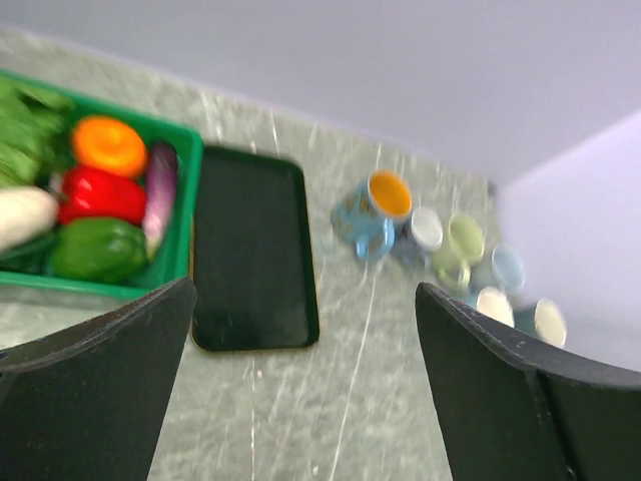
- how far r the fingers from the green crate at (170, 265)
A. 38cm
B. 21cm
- A
